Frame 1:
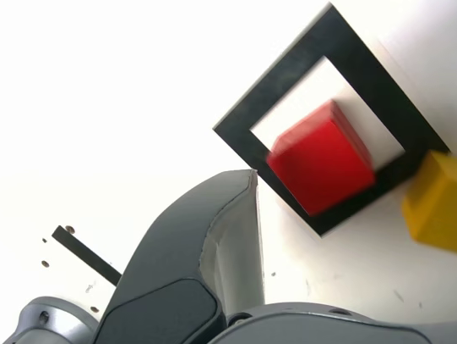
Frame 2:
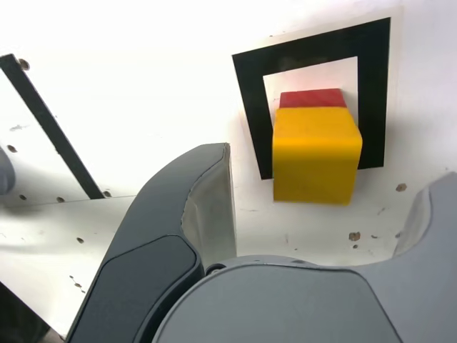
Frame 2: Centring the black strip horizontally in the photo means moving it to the right.
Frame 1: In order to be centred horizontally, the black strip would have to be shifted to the left.
